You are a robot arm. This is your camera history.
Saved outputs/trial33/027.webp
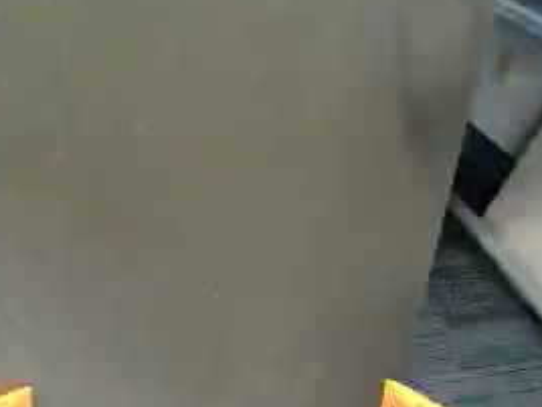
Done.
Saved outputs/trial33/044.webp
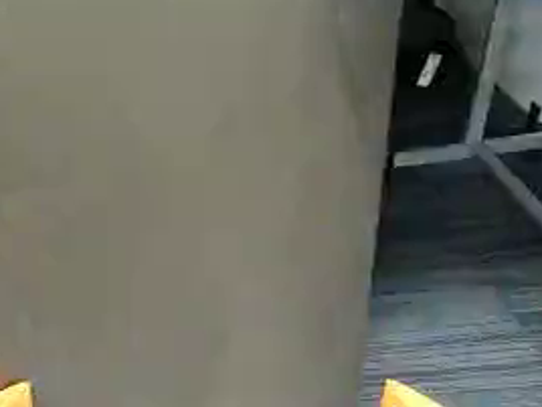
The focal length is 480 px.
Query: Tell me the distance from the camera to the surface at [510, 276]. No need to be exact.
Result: Approximately 1.5 m
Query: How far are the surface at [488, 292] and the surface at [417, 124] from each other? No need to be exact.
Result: Approximately 1.0 m
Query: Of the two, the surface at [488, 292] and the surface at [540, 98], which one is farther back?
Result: The surface at [540, 98]
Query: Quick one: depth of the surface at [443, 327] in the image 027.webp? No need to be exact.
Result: Approximately 1.3 m
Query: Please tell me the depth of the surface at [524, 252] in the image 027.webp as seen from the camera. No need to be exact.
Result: Approximately 1.4 m
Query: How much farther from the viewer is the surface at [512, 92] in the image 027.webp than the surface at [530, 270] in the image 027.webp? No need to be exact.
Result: Approximately 0.3 m
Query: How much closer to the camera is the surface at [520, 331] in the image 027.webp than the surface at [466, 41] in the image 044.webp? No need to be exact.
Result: 1.3 m
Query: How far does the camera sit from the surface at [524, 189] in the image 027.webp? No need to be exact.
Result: Approximately 1.5 m
